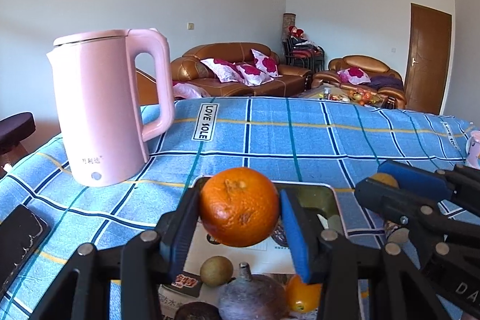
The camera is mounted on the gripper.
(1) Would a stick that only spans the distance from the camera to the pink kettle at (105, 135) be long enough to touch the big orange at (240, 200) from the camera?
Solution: yes
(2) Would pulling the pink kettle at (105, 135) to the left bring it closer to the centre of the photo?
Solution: no
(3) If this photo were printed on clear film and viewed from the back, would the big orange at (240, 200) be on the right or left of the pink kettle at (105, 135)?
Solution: left
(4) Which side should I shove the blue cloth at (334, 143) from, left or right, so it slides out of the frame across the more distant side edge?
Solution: right
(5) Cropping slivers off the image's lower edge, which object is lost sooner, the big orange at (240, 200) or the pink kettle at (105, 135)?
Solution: the big orange
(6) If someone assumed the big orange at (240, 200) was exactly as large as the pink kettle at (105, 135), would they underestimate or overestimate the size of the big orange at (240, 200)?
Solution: overestimate
